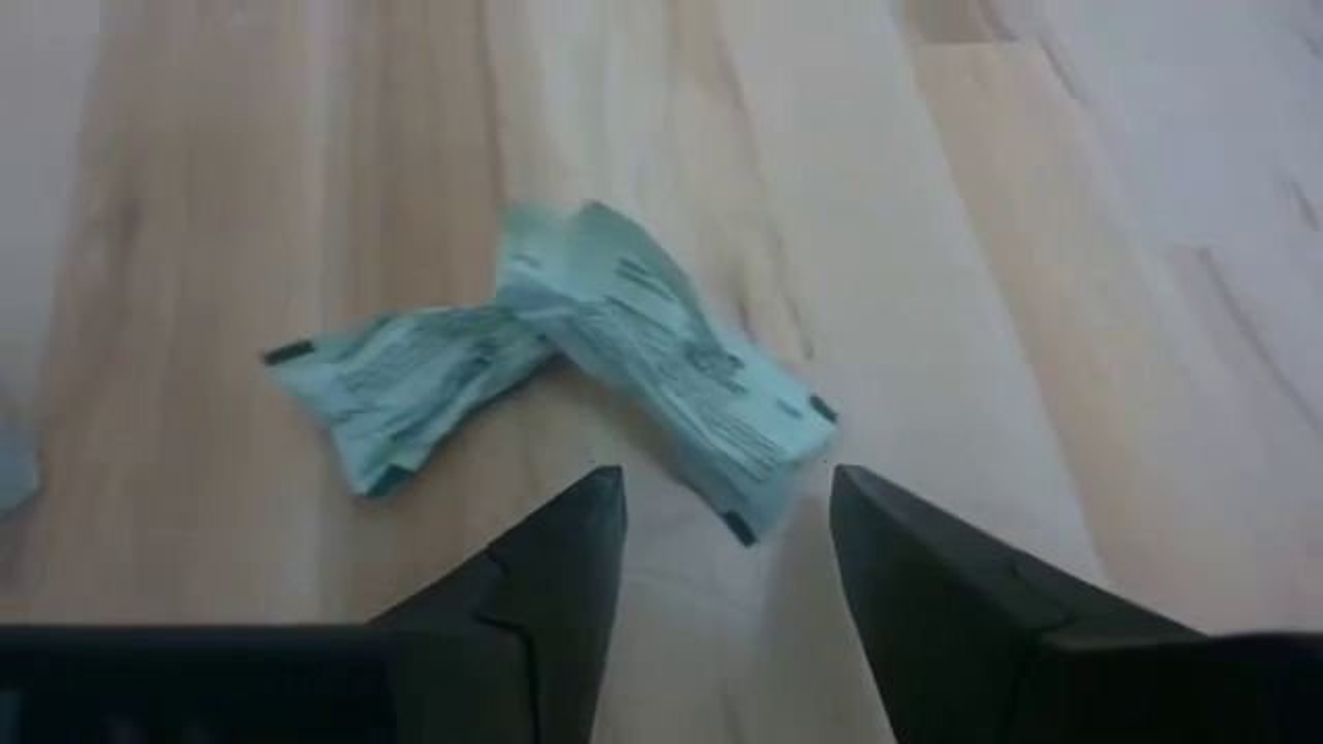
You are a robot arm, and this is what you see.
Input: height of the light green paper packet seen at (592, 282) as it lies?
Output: approximately 0.8 inches
